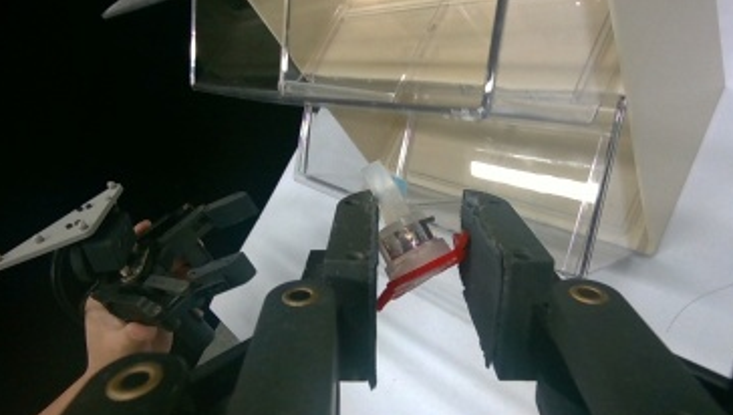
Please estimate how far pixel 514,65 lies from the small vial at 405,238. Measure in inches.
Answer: Roughly 6.4 in in a straight line.
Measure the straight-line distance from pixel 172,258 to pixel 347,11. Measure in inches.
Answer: Close to 9.9 in.
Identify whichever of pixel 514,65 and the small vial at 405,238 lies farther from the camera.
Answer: Pixel 514,65, by depth.
